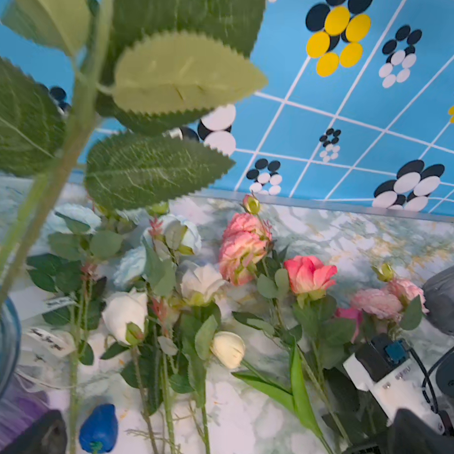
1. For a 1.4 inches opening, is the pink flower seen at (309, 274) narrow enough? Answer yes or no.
No
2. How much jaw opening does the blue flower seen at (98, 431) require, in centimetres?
Something like 3.6 centimetres.
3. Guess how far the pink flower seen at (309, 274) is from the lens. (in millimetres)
475 millimetres, roughly.
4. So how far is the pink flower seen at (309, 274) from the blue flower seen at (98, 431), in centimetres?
It's about 31.6 centimetres.
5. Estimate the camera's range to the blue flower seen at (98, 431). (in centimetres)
It's roughly 32.2 centimetres from the lens.
